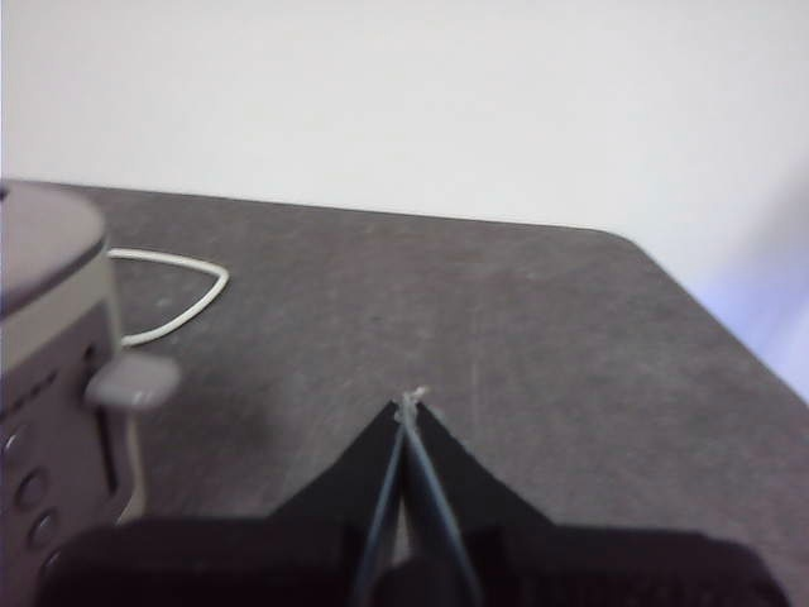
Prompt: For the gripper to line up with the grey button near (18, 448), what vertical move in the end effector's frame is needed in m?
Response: down by 0.039

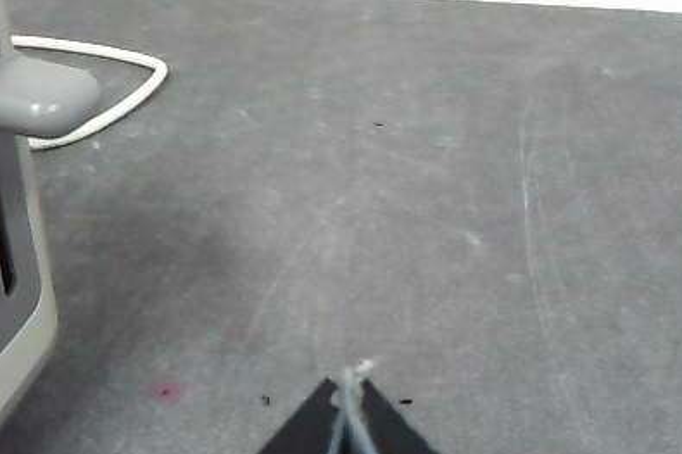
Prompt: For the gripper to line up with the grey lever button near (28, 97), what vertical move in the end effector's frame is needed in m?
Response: up by 0.037

